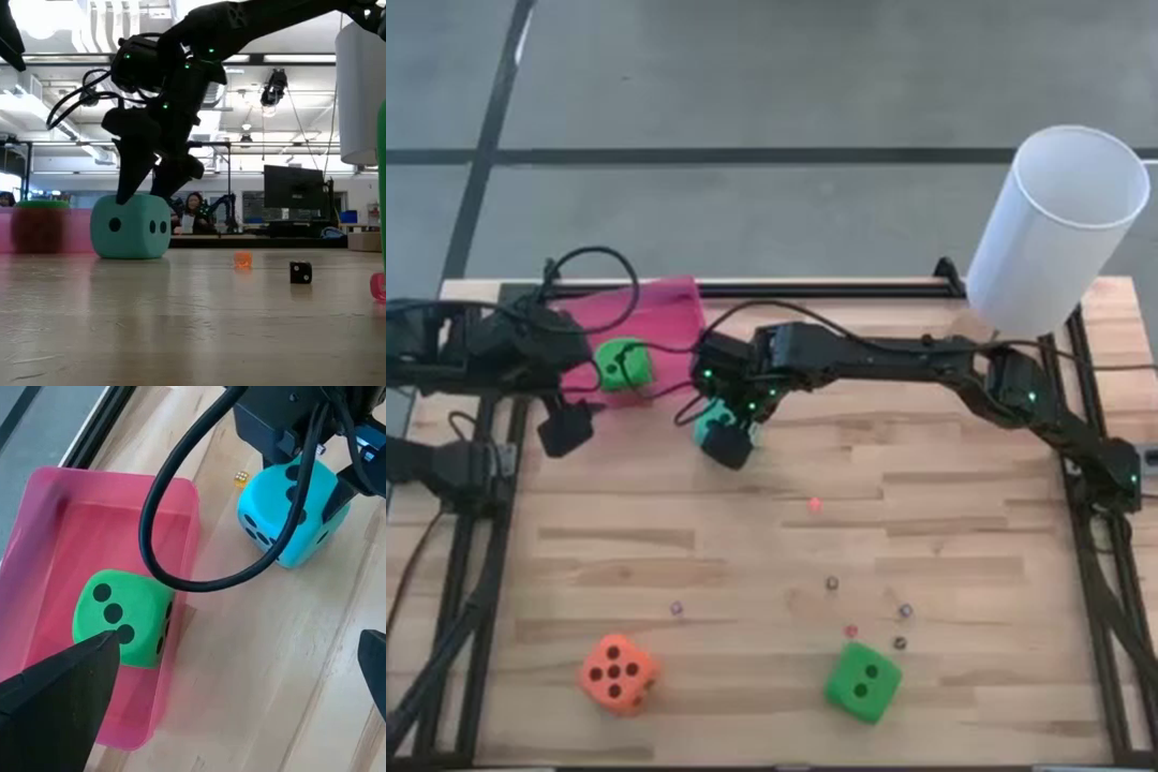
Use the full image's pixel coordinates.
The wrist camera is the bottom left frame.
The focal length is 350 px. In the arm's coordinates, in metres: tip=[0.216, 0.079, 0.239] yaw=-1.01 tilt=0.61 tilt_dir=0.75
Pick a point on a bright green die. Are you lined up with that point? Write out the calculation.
Bright green die: at (121, 618)
Spot straight below the gripper: (255, 662)
Gap right in the picture ≈ -0.111 m
Gap up in the picture ≈ 0.037 m
Picture right, in the arm's axes = (cos(yaw), sin(yaw)) = (cos(-1.01), sin(-1.01)) = (0.532, -0.847)
Picture up, in the arm's axes = (-sin(yaw), cos(yaw)) = (0.847, 0.532)
Move = gap right * picture right + gap up * picture up = -0.111 * (0.532, -0.847) + 0.037 * (0.847, 0.532) = (-0.028, 0.114) m
Target = tip + move = (0.216, 0.079) + (-0.028, 0.114) = (0.188, 0.193) m
Length of the move = sqrt((-0.028)^2 + 0.114^2) = 0.117 m
Lined up (within 0.02 m)? 0.117 >= 0.02, so no
